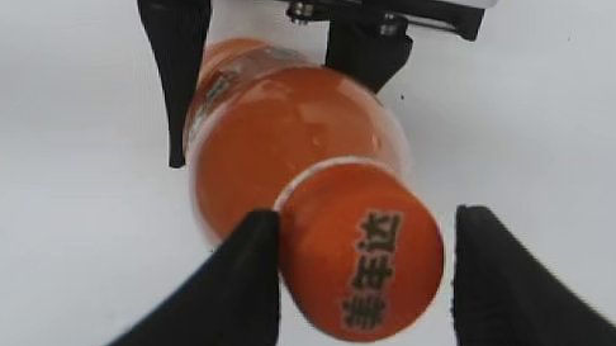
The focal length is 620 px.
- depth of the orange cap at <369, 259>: 4 in.
